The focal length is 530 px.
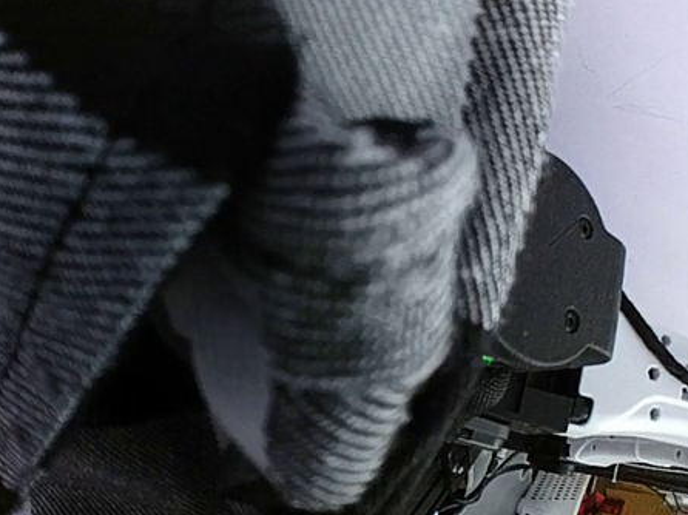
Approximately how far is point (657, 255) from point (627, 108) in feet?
0.63

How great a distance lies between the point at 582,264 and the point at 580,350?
2.3cm

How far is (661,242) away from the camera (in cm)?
59.6

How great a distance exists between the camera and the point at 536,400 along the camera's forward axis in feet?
0.67

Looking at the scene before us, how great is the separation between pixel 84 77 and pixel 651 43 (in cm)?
64.5

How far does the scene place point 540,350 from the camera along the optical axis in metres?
0.12

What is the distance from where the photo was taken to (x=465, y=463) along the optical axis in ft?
1.85

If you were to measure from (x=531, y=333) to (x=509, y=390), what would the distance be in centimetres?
9.0

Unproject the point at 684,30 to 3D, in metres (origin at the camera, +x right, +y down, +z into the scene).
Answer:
(0.392, -0.252, 0.480)

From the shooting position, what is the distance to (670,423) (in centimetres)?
21.0

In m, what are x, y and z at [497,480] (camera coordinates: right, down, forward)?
(0.222, 0.316, 0.691)

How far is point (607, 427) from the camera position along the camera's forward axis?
206 mm

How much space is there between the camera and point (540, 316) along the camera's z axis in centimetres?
12.6

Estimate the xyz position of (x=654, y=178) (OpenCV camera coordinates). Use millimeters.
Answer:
(383, -94, 570)

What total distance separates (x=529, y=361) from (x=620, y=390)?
12.0 cm

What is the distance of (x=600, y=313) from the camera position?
0.14 metres

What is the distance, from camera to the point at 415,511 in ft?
1.59
